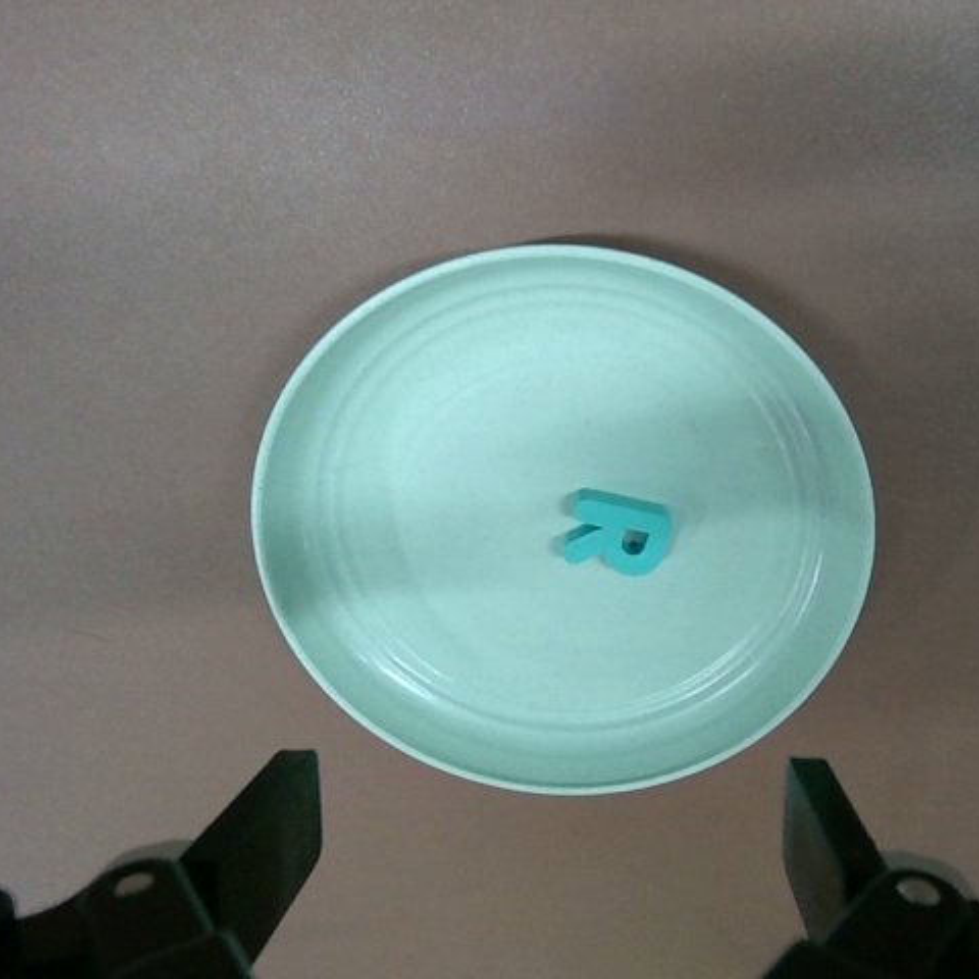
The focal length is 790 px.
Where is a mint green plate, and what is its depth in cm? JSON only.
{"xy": [415, 531], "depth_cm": 27.7}
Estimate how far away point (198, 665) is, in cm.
30.8
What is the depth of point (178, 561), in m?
0.288
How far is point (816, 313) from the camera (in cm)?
24.8
